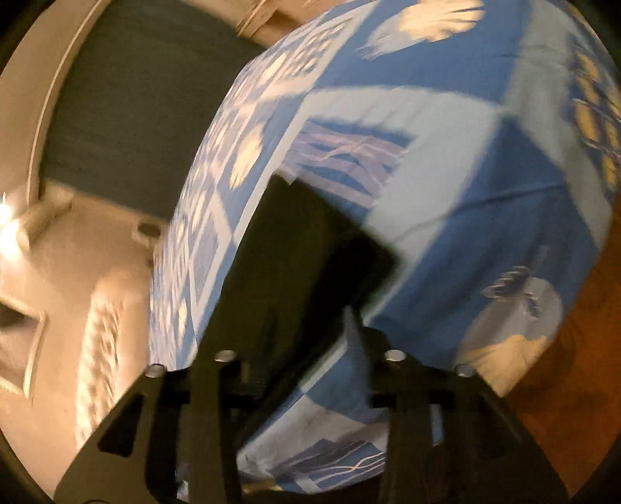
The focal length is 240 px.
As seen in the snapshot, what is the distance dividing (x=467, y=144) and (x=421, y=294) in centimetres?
9.1

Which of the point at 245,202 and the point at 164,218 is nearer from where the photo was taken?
the point at 245,202

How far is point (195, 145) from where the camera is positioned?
243.4 centimetres

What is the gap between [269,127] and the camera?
0.357 metres

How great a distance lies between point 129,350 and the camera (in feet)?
3.748

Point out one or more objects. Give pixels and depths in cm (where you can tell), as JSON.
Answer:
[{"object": "pants", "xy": [311, 240]}, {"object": "bedsheet", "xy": [485, 186], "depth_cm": 9.7}]

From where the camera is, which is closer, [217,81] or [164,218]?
[217,81]

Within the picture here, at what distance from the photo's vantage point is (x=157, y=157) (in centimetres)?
229.1

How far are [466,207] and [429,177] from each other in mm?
32

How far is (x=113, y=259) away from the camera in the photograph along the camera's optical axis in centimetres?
194.7

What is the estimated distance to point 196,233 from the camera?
60.4 cm

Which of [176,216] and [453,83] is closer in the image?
[453,83]

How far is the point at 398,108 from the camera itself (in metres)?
0.153

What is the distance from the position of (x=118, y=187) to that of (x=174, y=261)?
8.122 ft

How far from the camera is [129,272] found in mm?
1701

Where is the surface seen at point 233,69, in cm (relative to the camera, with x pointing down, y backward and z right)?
(-212.4, -212.1, -92.6)

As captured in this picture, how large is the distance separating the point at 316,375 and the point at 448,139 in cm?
18.0

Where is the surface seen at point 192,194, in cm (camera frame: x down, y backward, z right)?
(-23.3, -89.6, -49.8)
